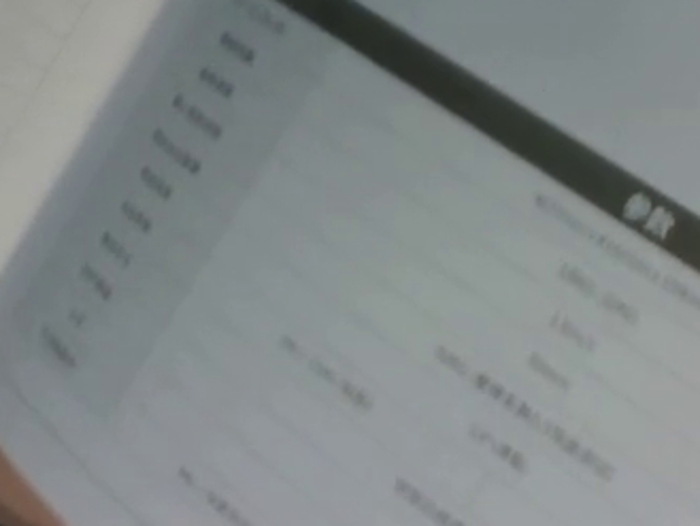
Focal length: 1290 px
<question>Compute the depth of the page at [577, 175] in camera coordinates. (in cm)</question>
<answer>22.5 cm</answer>
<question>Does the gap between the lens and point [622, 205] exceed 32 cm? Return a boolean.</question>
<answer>False</answer>
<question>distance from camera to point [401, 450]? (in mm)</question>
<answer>230 mm</answer>
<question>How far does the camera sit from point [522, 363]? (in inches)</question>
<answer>8.8 in</answer>
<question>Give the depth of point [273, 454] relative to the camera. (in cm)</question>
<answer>24.2 cm</answer>
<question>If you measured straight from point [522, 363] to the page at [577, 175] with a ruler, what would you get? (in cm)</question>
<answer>3.4 cm</answer>
